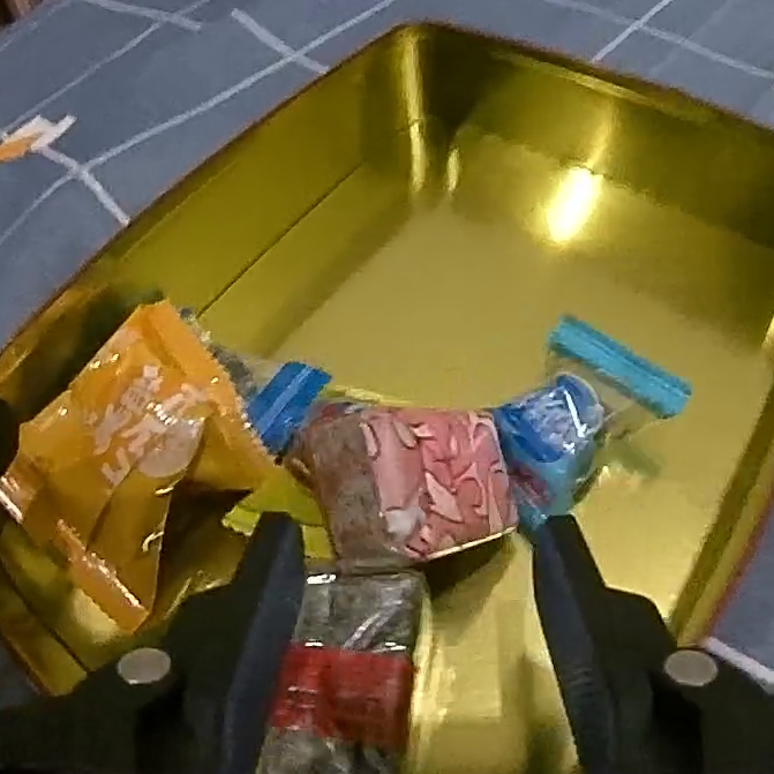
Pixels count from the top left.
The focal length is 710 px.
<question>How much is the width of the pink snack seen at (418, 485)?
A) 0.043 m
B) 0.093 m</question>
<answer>A) 0.043 m</answer>
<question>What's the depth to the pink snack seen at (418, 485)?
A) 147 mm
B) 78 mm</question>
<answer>A) 147 mm</answer>
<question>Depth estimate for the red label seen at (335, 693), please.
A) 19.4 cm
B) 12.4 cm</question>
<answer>B) 12.4 cm</answer>
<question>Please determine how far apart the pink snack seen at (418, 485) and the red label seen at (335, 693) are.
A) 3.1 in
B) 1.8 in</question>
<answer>B) 1.8 in</answer>
